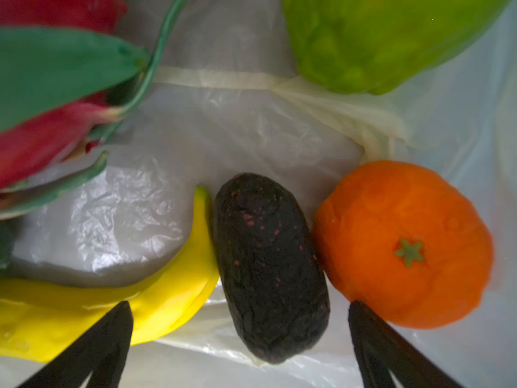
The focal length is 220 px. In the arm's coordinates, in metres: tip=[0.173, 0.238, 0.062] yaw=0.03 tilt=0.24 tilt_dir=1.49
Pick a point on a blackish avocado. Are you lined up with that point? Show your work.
Blackish avocado: at (269, 268)
Where the gripper would land: (237, 306)
Error right in the picture ≈ 0.014 m
Error up in the picture ≈ 0.018 m
Picture right, in the arm's axes = (cos(yaw), sin(yaw)) = (cos(0.03), sin(0.03)) = (1.000, 0.030)
Picture up, in the arm's axes = (-sin(yaw), cos(yaw)) = (-0.030, 1.000)
Move = error right × picture right + error up × picture up = 0.014 × (1.000, 0.030) + 0.018 × (-0.030, 1.000) = (0.013, 0.018) m
New position = tip + move = (0.173, 0.238) + (0.013, 0.018) = (0.186, 0.256) m
Length of the move = √(0.013² + 0.018²) = 0.022 m
Lined up (within 0.02 m)? 0.022 ≥ 0.02, so no
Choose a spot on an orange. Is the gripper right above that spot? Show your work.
Orange: at (407, 245)
Where the gripper would land: (237, 306)
Error right in the picture ≈ 0.067 m
Error up in the picture ≈ 0.030 m
Picture right, in the arm's axes = (cos(yaw), sin(yaw)) = (cos(0.03), sin(0.03)) = (1.000, 0.030)
Picture up, in the arm's axes = (-sin(yaw), cos(yaw)) = (-0.030, 1.000)
Move = error right × picture right + error up × picture up = 0.067 × (1.000, 0.030) + 0.030 × (-0.030, 1.000) = (0.066, 0.032) m
New position = tip + move = (0.173, 0.238) + (0.066, 0.032) = (0.239, 0.270) m
Length of the move = √(0.066² + 0.032²) = 0.073 m
Lined up (within 0.02 m)? 0.073 ≥ 0.02, so no
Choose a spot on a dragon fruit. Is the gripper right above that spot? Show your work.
Dragon fruit: at (4, 161)
Where the gripper would land: (237, 306)
Error right in the picture ≈ -0.070 m
Error up in the picture ≈ 0.063 m
Picture right, in the arm's axes = (cos(yaw), sin(yaw)) = (cos(0.03), sin(0.03)) = (1.000, 0.030)
Picture up, in the arm's axes = (-sin(yaw), cos(yaw)) = (-0.030, 1.000)
Move = error right × picture right + error up × picture up = -0.070 × (1.000, 0.030) + 0.063 × (-0.030, 1.000) = (-0.072, 0.061) m
New position = tip + move = (0.173, 0.238) + (-0.072, 0.061) = (0.101, 0.299) m
Length of the move = √((-0.072)² + 0.061²) = 0.094 m
Lined up (within 0.02 m)? 0.094 ≥ 0.02, so no
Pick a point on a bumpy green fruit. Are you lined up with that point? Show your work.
Bumpy green fruit: at (373, 44)
Where the gripper would land: (237, 306)
Error right in the picture ≈ 0.044 m
Error up in the picture ≈ 0.098 m
Picture right, in the arm's axes = (cos(yaw), sin(yaw)) = (cos(0.03), sin(0.03)) = (1.000, 0.030)
Picture up, in the arm's axes = (-sin(yaw), cos(yaw)) = (-0.030, 1.000)
Move = error right × picture right + error up × picture up = 0.044 × (1.000, 0.030) + 0.098 × (-0.030, 1.000) = (0.041, 0.099) m
New position = tip + move = (0.173, 0.238) + (0.041, 0.099) = (0.214, 0.337) m
Length of the move = √(0.041² + 0.099²) = 0.107 m
Lined up (within 0.02 m)? 0.107 ≥ 0.02, so no
